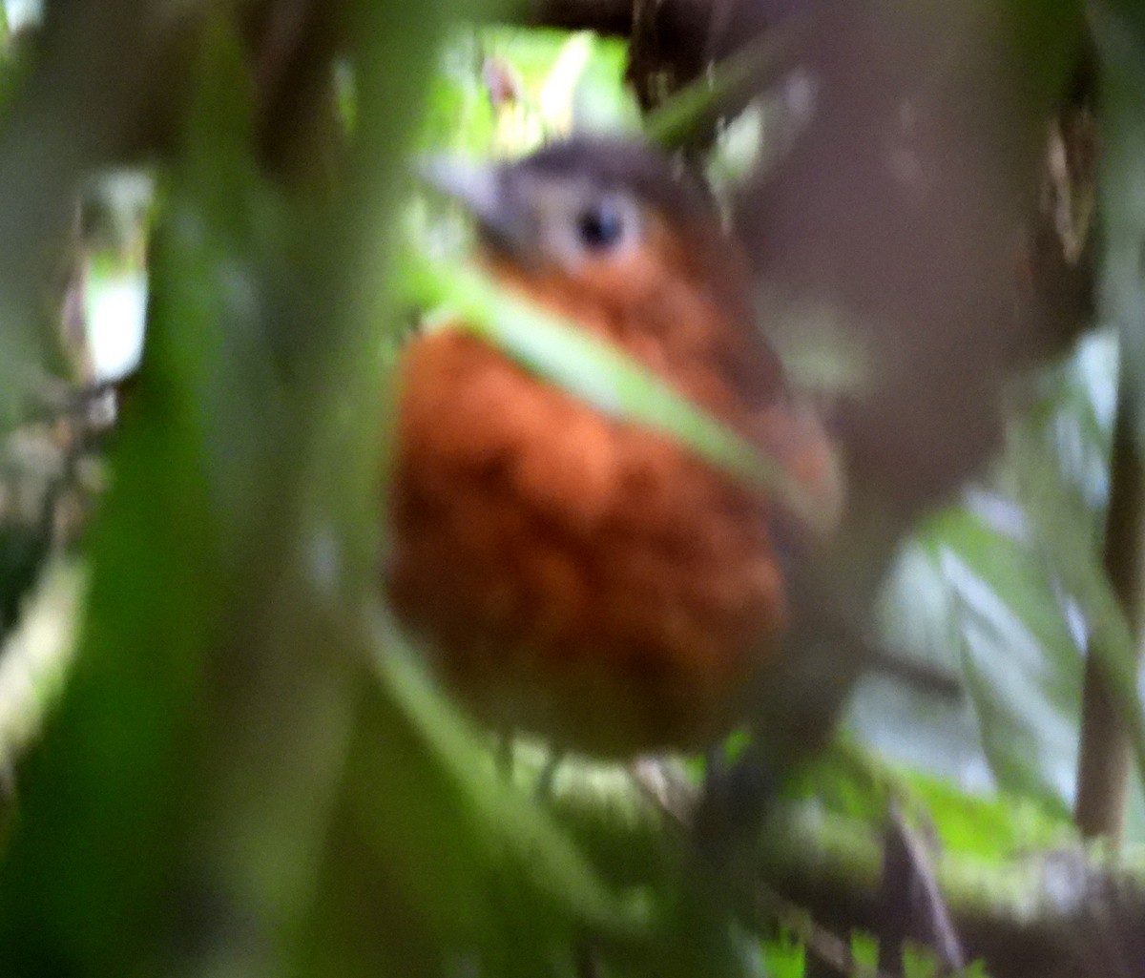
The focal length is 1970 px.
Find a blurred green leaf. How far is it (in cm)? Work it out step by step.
Position in the image: (606, 379)
Edges: (410, 266), (836, 516)
Size in pixels = √((836 - 410)² + (516 - 266)²) = 494 px
Real size ≈ 6.8 cm
Depth = focal length · real size / size in pixels = 1970 · 6.8 / 494 = 27.1 cm
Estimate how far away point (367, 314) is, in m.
0.229
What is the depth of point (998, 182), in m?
0.256
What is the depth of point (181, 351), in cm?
25.2
